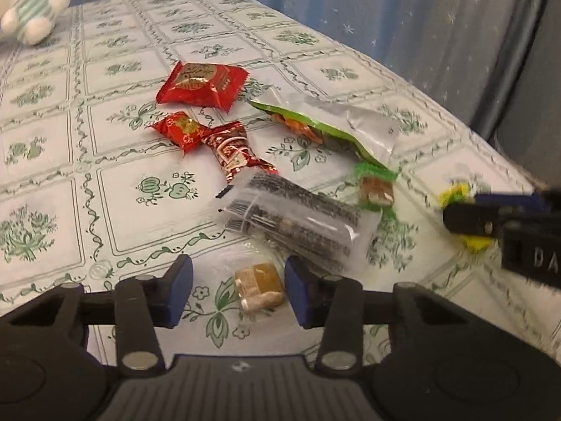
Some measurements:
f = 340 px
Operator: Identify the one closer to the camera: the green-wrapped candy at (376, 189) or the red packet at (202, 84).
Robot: the green-wrapped candy
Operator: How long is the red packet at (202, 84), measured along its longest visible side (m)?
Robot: 0.065 metres
